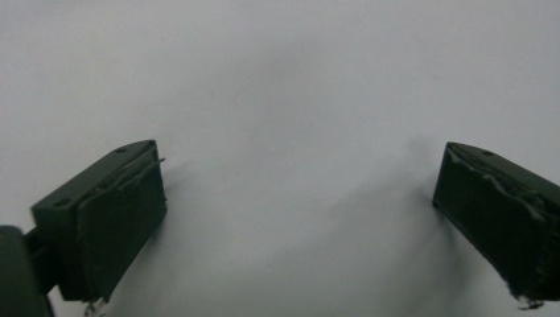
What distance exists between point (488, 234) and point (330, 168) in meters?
0.047

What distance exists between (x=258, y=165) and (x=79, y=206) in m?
0.055

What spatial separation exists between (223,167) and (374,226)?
54 mm

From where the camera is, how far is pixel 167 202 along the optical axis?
0.090m

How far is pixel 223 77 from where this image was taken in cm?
11.5

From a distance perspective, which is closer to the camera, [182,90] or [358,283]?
[358,283]

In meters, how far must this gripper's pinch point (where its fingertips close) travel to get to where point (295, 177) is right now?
0.015

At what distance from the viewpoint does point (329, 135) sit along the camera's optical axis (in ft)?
0.349

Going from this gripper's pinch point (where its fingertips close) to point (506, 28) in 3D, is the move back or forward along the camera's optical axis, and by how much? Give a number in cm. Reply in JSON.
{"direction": "forward", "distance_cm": 2.0}

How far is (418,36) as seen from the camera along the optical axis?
0.427 feet

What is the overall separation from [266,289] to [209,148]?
0.051m

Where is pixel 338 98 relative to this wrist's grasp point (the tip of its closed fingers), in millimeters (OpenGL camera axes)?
(13, 30, -1)

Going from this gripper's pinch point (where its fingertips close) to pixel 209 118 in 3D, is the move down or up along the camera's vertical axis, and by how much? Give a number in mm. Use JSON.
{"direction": "up", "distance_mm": 21}

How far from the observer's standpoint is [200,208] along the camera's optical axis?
9.4 centimetres

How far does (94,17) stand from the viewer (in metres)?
0.125

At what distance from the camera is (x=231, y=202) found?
0.312ft

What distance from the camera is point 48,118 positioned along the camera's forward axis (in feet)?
0.344

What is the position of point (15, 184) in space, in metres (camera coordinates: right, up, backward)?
(-0.088, -0.009, -0.095)

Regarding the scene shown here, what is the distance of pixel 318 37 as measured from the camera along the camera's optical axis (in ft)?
0.416

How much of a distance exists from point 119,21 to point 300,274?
128 mm

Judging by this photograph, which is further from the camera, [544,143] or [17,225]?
[544,143]

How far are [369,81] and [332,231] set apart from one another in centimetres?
6.4

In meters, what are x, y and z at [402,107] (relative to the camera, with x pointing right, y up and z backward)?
(0.049, 0.020, -0.113)

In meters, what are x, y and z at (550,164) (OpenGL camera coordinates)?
(0.100, -0.003, -0.104)

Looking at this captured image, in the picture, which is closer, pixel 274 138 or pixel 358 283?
pixel 358 283
